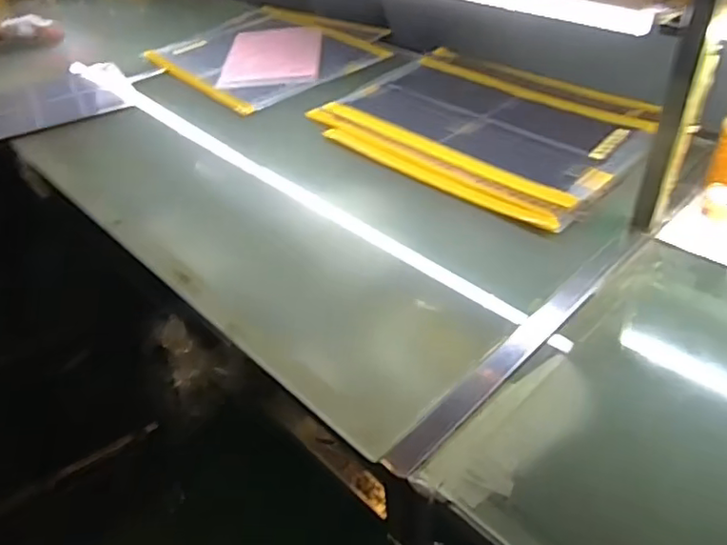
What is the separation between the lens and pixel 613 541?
0.506 m

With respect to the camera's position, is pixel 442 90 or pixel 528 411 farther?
pixel 442 90

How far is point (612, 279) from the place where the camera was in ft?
2.406

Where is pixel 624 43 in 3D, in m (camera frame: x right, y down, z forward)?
(0.839, -0.735, 1.879)

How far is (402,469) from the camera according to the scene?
1.825ft

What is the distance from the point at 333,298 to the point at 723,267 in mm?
495

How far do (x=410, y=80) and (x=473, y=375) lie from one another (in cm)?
76.8

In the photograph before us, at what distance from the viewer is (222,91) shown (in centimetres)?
123.4

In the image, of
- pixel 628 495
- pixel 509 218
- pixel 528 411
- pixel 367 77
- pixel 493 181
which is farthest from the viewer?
pixel 367 77

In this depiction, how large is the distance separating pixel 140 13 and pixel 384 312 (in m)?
1.930

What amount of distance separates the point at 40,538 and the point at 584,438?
4.050 ft

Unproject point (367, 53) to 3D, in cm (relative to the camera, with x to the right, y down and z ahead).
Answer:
(1.0, -50.0, 134.0)

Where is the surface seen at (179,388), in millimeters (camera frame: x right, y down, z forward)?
(-268, 168, 851)

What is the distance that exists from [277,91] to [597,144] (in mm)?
640

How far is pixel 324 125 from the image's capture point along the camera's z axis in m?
1.108

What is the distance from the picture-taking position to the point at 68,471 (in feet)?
4.387

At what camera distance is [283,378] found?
654mm

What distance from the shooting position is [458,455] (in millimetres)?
563

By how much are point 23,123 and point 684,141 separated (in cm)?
121.3

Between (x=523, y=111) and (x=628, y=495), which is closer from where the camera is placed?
(x=628, y=495)

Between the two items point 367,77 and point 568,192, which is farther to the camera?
point 367,77

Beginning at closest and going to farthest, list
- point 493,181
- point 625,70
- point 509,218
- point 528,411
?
1. point 528,411
2. point 509,218
3. point 493,181
4. point 625,70

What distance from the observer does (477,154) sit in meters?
0.995
